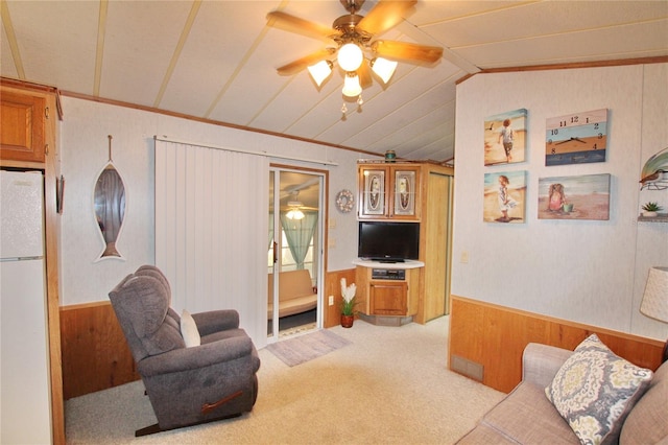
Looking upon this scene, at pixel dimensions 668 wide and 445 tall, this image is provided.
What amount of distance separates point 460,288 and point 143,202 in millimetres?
3079

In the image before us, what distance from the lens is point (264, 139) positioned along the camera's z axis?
363 centimetres

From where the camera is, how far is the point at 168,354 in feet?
6.84

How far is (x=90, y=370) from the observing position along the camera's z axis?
105 inches

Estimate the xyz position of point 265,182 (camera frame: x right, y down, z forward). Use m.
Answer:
(-0.78, -0.46, 3.58)

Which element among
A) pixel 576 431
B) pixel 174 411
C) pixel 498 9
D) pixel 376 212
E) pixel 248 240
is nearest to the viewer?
pixel 576 431

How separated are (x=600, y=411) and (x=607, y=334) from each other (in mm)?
1003

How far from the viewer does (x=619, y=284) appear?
84.7 inches

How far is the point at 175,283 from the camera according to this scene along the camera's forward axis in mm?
3029

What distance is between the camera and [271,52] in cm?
225

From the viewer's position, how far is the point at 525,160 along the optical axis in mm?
2562

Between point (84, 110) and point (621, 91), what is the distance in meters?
4.03

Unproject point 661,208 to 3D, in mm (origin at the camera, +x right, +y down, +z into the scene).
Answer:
(2035, -88, 1956)

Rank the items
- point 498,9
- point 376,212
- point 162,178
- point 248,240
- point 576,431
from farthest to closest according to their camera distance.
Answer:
1. point 376,212
2. point 248,240
3. point 162,178
4. point 498,9
5. point 576,431

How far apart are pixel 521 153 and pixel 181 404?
3.17m

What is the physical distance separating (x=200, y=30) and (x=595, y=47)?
8.30 ft

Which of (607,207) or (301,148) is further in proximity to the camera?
(301,148)

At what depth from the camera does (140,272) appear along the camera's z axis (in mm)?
2432

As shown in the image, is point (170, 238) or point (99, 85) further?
point (170, 238)

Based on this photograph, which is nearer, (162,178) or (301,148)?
(162,178)

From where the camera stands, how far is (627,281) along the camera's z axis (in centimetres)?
212

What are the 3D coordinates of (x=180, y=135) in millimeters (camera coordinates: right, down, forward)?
(-1505, -852, 3074)

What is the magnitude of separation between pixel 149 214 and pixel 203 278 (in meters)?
0.79
